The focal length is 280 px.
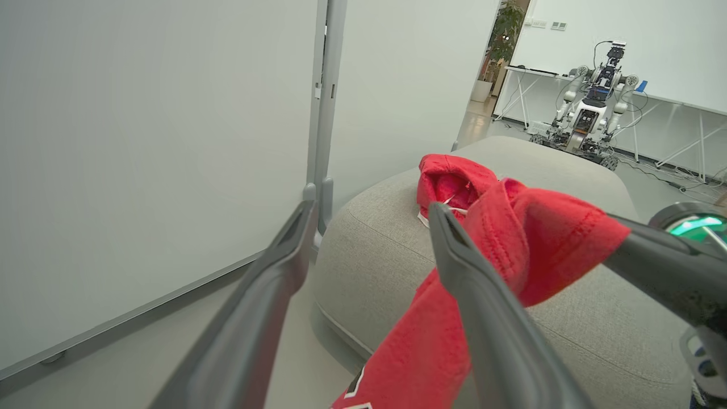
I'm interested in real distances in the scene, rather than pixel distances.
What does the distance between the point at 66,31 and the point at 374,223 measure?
1.588 feet

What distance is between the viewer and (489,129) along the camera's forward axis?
3.631 meters

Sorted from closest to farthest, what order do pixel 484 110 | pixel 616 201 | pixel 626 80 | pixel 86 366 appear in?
pixel 86 366 < pixel 616 201 < pixel 626 80 < pixel 484 110

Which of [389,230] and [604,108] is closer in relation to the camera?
[389,230]

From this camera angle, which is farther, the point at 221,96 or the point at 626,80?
the point at 626,80

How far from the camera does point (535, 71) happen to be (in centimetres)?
339.8

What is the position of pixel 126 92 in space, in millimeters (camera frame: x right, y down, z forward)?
(-346, -148, 388)

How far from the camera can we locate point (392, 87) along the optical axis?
0.875 meters

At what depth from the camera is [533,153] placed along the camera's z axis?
3.045 feet

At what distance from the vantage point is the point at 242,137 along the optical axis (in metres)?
0.561

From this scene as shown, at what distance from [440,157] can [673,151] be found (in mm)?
4045

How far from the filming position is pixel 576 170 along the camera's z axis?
835 millimetres

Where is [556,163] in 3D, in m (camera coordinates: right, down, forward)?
(0.599, -0.098, 0.855)

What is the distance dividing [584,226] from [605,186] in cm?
83.2

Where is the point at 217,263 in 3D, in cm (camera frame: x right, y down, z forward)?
(-34.2, 16.1, 63.8)

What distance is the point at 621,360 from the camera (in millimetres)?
301

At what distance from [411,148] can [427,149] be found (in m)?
0.160

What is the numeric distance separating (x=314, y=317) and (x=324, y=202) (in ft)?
1.057

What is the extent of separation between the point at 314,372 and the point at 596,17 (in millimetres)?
4196

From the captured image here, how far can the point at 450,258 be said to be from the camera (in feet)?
0.261

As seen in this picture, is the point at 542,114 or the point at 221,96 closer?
the point at 221,96

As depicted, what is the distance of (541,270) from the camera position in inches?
4.89

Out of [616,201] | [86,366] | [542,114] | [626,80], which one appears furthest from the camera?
[542,114]
